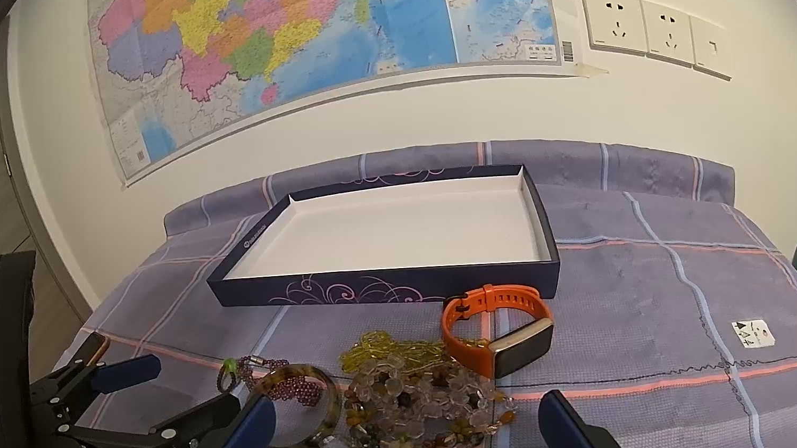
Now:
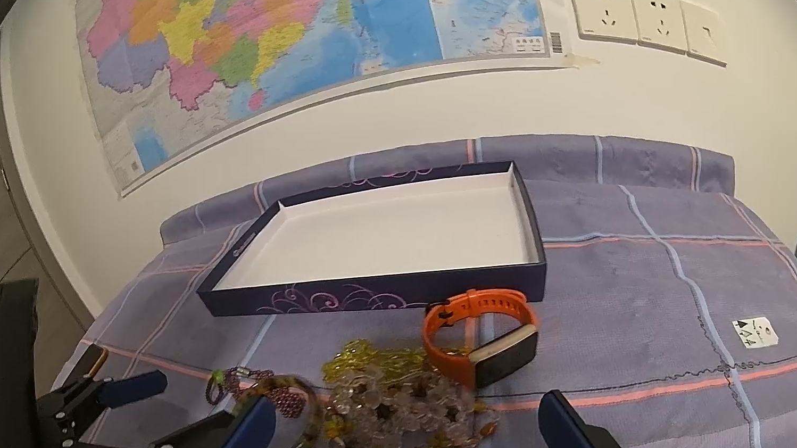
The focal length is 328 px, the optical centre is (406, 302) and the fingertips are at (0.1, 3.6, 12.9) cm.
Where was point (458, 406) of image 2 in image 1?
[480, 394]
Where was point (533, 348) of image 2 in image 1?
[548, 341]
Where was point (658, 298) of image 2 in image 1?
[660, 299]
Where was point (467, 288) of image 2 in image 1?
[483, 283]
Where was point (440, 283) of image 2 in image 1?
[456, 278]
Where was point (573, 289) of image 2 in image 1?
[580, 288]
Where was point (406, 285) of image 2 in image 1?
[423, 279]
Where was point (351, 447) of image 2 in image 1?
[374, 434]
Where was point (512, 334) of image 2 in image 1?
[529, 327]
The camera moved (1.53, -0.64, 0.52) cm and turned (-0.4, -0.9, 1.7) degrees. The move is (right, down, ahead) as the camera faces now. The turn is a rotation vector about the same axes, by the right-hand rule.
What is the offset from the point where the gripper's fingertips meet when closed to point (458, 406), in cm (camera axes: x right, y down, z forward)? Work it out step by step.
Match in image 1: (480, 394)
Lens distortion: small
With the camera's turn undone = (480, 394) rotated by (0.4, 0.9, -1.7) degrees = (488, 390)
Parallax in x = 488 - 458 = 30 px
Pixels from centre = 488 - 406 = 82 px
Depth = (focal length * move right - pixels from centre * move ahead) / parallax = (328 * 1.53 - 82 * 0.52) / 30 = (501.84 - 42.64) / 30 = 459.2 / 30 = 15.3 cm
Right of the camera ~ 2.6 cm
Down from the camera ~ 5.1 cm
Offset = (right, down, depth) - fingertips = (2.6, 5.1, 15.3) - (0.1, 3.6, 12.9) = (2.5, 1.5, 2.4) cm
Would the fingertips close on that exact spot? no
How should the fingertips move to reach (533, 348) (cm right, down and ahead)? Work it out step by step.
Match in image 1: (548, 341)
Lens distortion: too large to triangulate
Depth ~ 16.8 cm
Right of the camera ~ 7.0 cm
Down from the camera ~ 2.5 cm
Offset = (right, down, depth) - fingertips = (7.0, 2.5, 16.8) - (0.1, 3.6, 12.9) = (6.9, -1.1, 3.9) cm
Would the fingertips close on that exact spot? no
